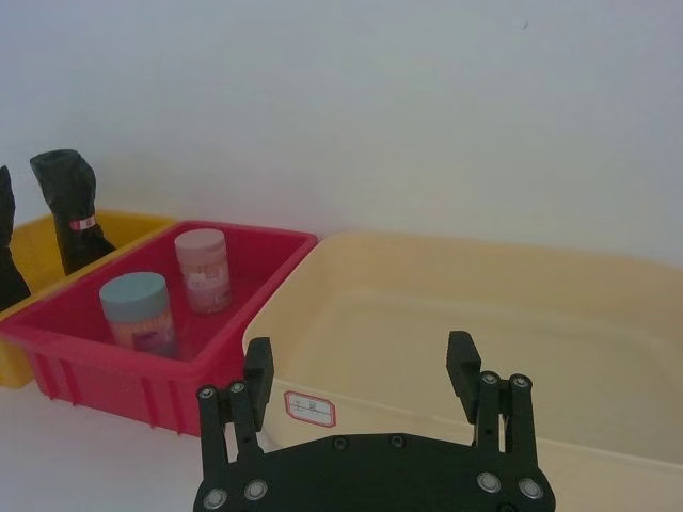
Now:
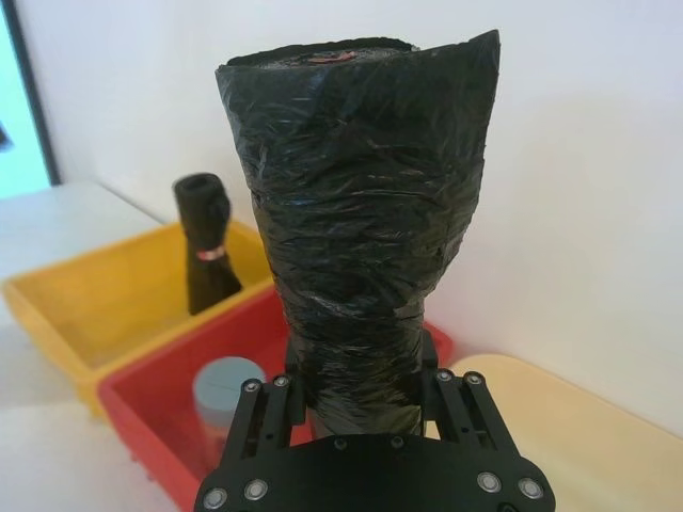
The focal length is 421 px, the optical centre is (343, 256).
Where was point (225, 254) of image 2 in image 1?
[97, 224]
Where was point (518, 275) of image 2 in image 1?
[346, 164]
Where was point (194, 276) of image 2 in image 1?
[68, 247]
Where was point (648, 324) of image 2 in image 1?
[433, 166]
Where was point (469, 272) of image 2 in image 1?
[312, 176]
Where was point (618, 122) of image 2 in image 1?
[371, 28]
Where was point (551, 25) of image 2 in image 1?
out of view
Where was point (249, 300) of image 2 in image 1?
[132, 249]
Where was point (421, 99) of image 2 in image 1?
moved
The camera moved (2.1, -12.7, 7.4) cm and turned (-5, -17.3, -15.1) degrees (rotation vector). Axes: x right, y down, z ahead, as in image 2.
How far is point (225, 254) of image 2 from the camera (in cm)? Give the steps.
In image 1: (97, 224)
Lens distortion: small
Corrected for the turn = (97, 224) rotated by (5, 17.3, 15.1) degrees = (261, 151)
Shift in y = 151 - 254 = -103 px
Pixels from centre = 151 - 256 = -105 px
Depth = (focal length * move down - pixels from centre * move ahead) / shift = (421 * (-12.7) - (-105) * 7.4) / (-103) = (-5346.7 - (-777)) / (-103) = -4569.7 / (-103) = 44.4 cm
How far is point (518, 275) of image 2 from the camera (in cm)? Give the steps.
In image 1: (346, 164)
Lens distortion: small
Corrected for the turn = (346, 164) rotated by (5, 17.3, 15.1) degrees = (509, 140)
Shift in y = 140 - 275 = -135 px
Pixels from centre = 140 - 256 = -116 px
Depth = (focal length * move down - pixels from centre * move ahead) / shift = (421 * (-12.7) - (-116) * 7.4) / (-135) = (-5346.7 - (-858.4)) / (-135) = -4488.3 / (-135) = 33.2 cm
